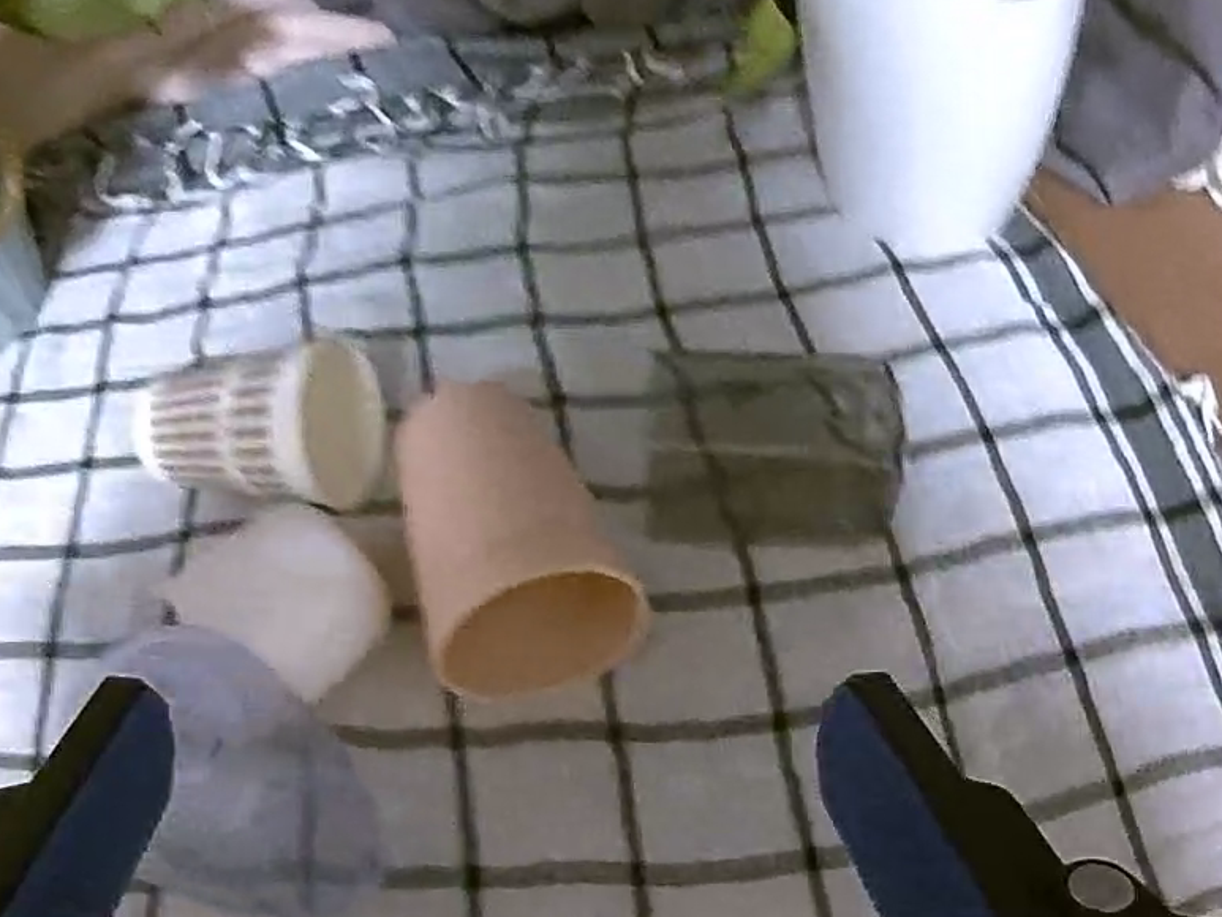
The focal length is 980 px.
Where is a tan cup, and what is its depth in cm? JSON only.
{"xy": [509, 579], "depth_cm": 29.3}
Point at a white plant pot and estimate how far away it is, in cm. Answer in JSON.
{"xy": [931, 86], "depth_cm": 36.7}
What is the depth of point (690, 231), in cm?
48.7
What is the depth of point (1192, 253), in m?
0.423
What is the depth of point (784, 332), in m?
0.431
